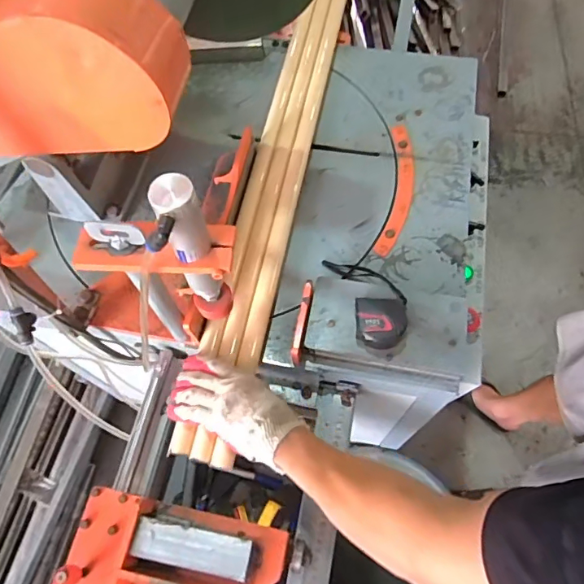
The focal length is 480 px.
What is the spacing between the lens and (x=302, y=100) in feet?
2.744

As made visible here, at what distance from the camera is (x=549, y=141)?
68.97 inches

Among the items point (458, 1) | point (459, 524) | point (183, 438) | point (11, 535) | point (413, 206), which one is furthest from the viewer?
point (458, 1)

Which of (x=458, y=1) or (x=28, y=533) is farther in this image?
(x=458, y=1)

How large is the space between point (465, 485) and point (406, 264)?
78.9cm

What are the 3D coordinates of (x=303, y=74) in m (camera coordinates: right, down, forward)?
(0.021, -0.395, 0.873)

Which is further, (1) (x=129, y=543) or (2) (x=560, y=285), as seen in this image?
(2) (x=560, y=285)

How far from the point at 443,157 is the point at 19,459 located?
1.230 meters

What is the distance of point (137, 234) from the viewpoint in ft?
1.440

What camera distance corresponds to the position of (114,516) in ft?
1.883

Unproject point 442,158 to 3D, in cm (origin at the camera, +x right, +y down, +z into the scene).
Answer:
(25.0, -22.1, 79.6)

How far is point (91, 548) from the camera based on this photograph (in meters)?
0.560

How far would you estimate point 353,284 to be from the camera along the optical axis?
2.155ft

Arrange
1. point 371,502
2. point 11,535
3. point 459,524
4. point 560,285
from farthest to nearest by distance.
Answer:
point 560,285 → point 11,535 → point 371,502 → point 459,524

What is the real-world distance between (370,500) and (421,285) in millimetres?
385

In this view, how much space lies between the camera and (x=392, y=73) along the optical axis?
88.7cm

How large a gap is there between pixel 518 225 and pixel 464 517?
1512 millimetres

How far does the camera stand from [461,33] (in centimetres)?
195.2

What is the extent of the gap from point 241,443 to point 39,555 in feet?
3.154

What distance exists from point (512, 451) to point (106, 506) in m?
1.072

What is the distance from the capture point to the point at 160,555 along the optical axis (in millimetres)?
521

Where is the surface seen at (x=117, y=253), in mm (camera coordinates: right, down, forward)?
(-164, -36, 452)

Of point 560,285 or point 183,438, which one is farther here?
point 560,285
